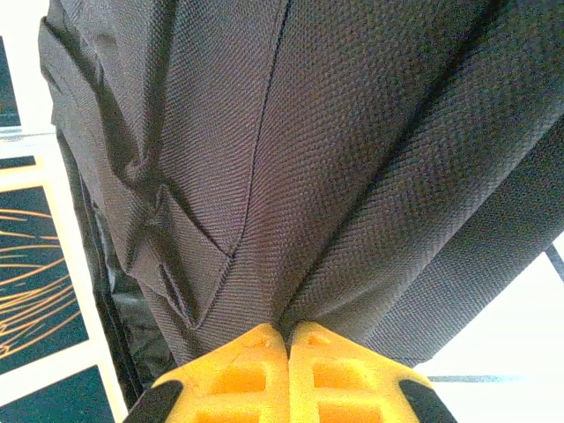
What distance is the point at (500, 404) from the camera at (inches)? 6.0 inches
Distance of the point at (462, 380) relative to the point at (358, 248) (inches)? 5.1 inches
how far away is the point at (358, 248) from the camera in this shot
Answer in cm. 8.0 centimeters
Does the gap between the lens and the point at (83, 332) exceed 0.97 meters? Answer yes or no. No
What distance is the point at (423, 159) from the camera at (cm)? 6.7 centimeters
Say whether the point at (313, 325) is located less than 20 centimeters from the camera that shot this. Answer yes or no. Yes
